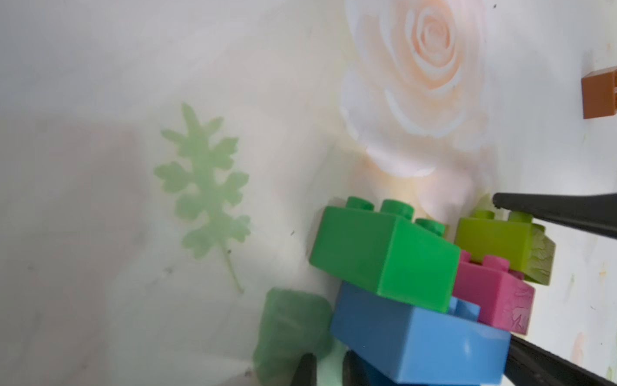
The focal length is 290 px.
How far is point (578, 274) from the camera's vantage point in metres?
0.241

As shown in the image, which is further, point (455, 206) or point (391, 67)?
point (455, 206)

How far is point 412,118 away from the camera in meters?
0.122

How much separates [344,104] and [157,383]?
3.69 inches

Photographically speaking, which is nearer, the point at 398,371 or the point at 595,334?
the point at 398,371

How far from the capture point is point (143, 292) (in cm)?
7.4

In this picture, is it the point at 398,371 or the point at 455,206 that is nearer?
the point at 398,371

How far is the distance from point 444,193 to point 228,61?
10.6 centimetres

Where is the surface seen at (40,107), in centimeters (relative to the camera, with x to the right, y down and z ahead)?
(-5.4, -1.6, 6.4)

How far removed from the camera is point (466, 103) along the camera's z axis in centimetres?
14.2

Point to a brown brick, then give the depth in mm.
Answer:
(602, 93), 220 mm

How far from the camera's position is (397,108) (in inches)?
4.60

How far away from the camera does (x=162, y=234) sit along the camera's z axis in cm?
7.5

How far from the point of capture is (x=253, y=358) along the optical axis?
3.47 inches

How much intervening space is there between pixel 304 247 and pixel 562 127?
0.775 feet

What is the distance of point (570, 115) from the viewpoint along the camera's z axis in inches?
8.63

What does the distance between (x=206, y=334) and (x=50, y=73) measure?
66mm

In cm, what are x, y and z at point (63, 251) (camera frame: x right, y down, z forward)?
(-5.2, 1.2, 6.6)
